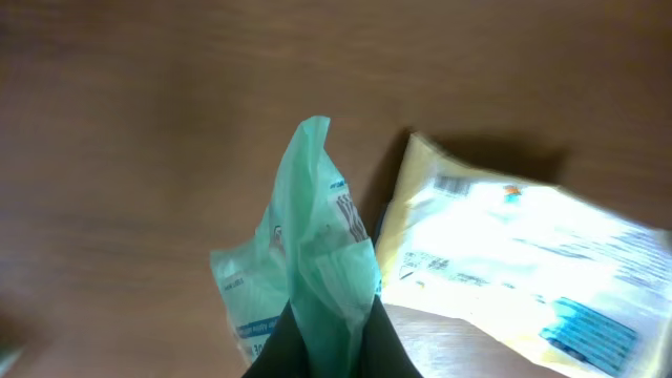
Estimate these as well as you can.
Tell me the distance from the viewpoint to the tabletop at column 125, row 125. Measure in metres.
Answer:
0.241
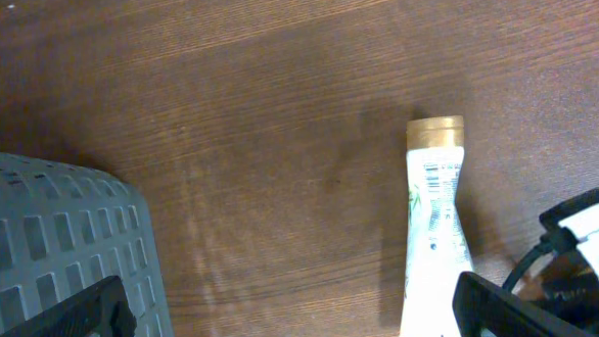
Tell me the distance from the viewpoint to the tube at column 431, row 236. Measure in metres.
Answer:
0.298
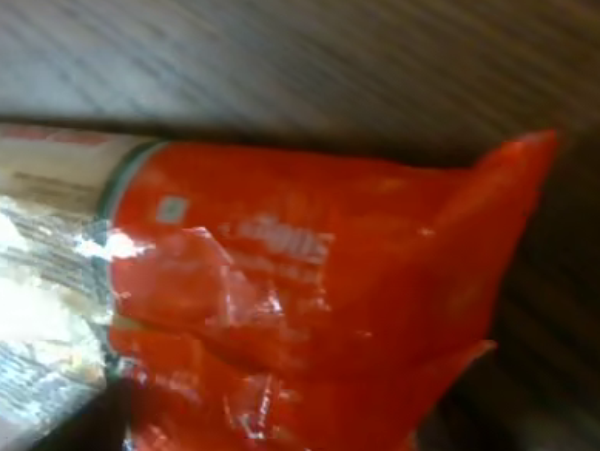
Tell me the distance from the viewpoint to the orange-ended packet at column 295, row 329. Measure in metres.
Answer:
0.069
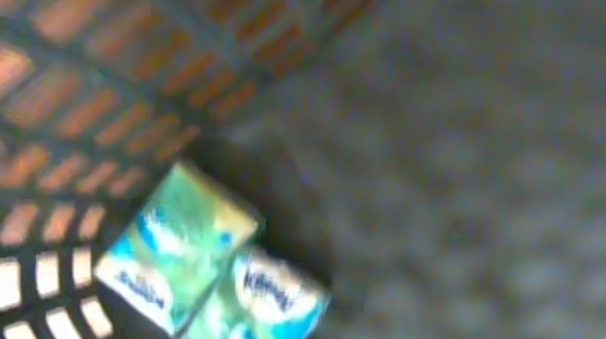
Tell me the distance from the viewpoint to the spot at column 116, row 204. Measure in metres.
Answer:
0.290
